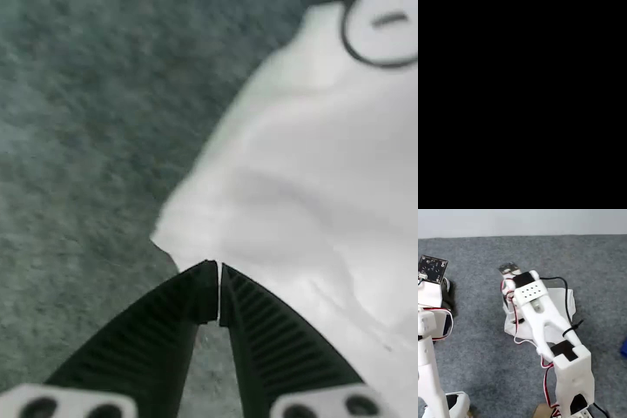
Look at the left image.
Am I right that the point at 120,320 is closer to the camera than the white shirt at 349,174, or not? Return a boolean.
true
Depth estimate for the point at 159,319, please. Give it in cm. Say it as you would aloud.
ten centimetres
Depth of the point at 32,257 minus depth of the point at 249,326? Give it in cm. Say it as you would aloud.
nine centimetres
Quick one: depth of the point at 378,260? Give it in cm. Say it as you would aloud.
sixteen centimetres
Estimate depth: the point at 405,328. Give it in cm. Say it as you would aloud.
seventeen centimetres
